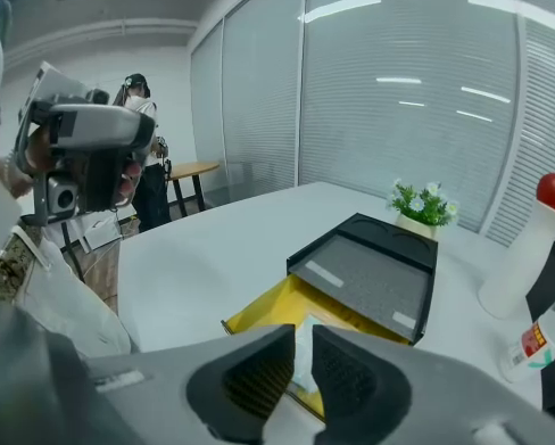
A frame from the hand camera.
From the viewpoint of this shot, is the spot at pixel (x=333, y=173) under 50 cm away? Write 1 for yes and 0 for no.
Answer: 0
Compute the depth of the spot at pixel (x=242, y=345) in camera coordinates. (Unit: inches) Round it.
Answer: It's 3 in away.
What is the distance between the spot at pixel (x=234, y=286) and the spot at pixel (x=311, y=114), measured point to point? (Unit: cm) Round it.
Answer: 106 cm or so.
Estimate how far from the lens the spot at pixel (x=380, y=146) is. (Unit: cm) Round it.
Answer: The spot at pixel (x=380, y=146) sits about 72 cm away.
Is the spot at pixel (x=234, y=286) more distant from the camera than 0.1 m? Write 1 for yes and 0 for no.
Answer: 1
